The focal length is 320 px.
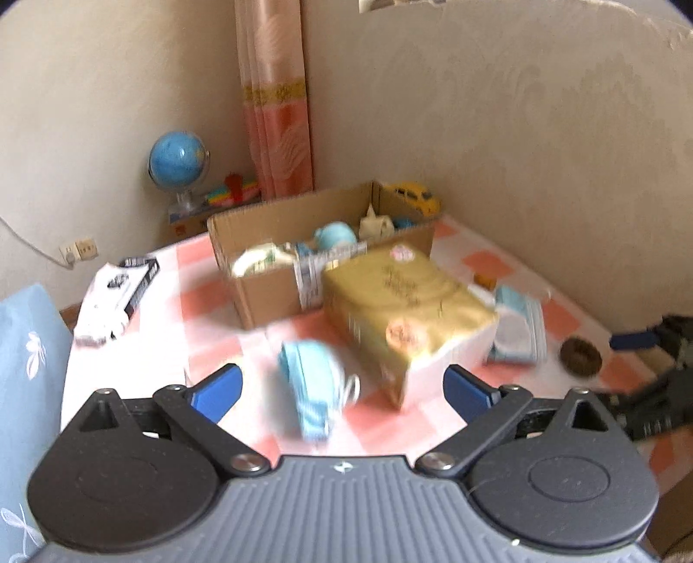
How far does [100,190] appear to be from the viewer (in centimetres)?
92.9

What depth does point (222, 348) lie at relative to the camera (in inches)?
11.66

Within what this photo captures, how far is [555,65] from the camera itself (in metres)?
0.24

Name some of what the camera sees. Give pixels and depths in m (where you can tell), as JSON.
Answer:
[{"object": "blue face mask", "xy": [312, 386], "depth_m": 0.213}, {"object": "globe", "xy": [178, 163], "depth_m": 0.882}, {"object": "open cardboard box", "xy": [304, 260], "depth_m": 0.288}, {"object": "yellow toy car", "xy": [416, 197]}, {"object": "pink curtain", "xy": [277, 99], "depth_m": 0.742}, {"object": "black-and-white box", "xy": [126, 289], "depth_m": 0.343}]

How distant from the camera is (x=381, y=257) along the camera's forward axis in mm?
296

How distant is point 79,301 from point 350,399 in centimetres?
144.2

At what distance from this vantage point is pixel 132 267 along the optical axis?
38.2cm

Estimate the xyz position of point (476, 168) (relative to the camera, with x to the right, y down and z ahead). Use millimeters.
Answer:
(194, -178, 417)

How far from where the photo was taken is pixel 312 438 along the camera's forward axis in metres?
0.21

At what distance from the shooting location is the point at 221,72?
3.073 ft

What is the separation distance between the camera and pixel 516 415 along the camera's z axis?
7.5 cm

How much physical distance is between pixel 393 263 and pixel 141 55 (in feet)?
3.93

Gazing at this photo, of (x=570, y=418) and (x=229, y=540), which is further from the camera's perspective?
(x=570, y=418)

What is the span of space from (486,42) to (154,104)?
3.609 ft

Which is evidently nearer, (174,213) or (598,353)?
(598,353)

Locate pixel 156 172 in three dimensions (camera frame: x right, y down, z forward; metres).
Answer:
(-0.612, -0.391, 0.883)

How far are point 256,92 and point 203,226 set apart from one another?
483 mm

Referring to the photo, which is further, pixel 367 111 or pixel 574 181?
pixel 367 111
